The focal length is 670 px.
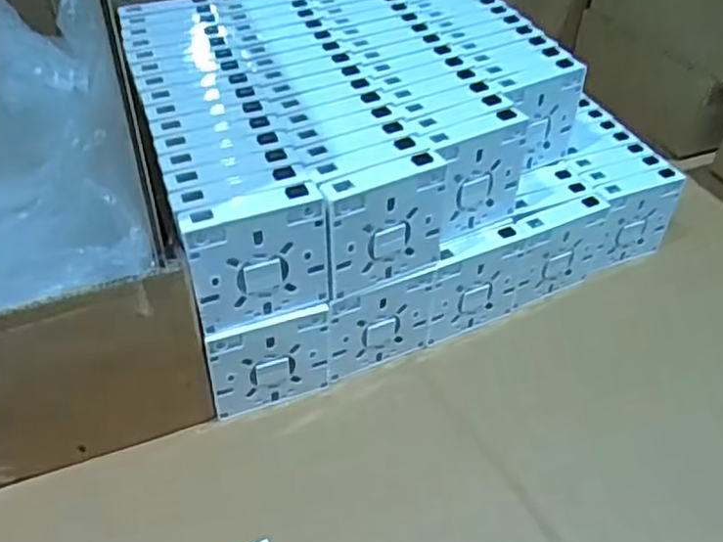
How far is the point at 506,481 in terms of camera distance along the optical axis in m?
0.459

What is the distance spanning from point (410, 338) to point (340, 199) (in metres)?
0.166

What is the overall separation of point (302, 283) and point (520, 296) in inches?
8.74

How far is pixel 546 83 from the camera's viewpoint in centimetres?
53.7

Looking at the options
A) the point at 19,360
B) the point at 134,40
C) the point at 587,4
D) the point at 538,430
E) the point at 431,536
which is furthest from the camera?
the point at 587,4

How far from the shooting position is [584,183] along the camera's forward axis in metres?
0.581

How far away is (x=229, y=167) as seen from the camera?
42.9 centimetres

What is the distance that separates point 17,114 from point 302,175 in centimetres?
20.0

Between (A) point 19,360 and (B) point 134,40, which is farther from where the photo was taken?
(B) point 134,40

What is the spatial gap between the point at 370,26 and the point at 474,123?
0.548ft

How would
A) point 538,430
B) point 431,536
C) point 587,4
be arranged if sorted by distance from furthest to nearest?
point 587,4 > point 538,430 > point 431,536

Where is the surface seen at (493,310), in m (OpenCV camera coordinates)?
(0.111, 0.033, 0.567)

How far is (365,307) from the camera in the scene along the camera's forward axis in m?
0.488

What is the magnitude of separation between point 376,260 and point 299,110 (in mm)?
123

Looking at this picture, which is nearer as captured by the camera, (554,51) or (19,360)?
(19,360)

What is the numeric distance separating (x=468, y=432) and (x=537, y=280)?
159mm

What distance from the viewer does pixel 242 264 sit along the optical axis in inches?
16.29

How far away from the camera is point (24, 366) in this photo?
38.3cm

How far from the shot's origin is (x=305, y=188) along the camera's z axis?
0.412 m

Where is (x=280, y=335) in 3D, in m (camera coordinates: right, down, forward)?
(-0.056, 0.044, 0.463)

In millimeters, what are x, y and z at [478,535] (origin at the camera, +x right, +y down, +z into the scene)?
(76, 172, 434)

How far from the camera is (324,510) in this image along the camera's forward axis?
43.7cm
